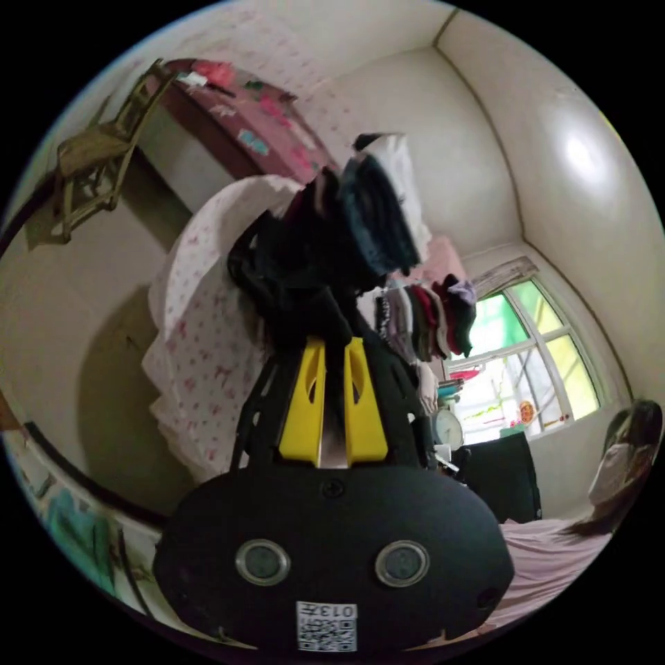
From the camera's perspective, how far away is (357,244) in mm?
514

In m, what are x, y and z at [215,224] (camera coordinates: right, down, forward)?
(-0.248, -0.238, 0.325)

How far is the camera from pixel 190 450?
0.22m

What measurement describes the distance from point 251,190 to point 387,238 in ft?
1.36

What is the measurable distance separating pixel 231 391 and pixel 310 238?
1.387 ft

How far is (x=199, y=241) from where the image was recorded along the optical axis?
292 millimetres

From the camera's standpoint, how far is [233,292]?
13.34 inches

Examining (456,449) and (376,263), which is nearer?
(376,263)

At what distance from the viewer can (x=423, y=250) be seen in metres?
0.54

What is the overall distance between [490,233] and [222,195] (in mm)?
3628

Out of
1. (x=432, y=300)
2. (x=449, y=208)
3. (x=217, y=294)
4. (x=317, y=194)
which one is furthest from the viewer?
(x=449, y=208)

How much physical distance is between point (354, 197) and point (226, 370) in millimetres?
470

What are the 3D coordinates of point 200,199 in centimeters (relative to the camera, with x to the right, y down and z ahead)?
(-78.4, -81.1, 81.2)

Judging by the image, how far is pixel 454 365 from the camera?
77.87 inches

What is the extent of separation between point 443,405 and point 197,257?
2.03 m

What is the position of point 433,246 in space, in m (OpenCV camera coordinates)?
(1.390, -1.266, 2.344)

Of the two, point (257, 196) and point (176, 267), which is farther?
point (257, 196)

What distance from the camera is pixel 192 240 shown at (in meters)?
0.28

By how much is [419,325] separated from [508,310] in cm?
227.9

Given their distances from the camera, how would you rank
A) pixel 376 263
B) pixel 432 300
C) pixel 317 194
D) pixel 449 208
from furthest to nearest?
pixel 449 208 → pixel 432 300 → pixel 376 263 → pixel 317 194

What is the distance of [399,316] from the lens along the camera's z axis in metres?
0.94

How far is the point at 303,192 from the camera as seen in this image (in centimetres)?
55.3

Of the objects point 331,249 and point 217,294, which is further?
point 331,249
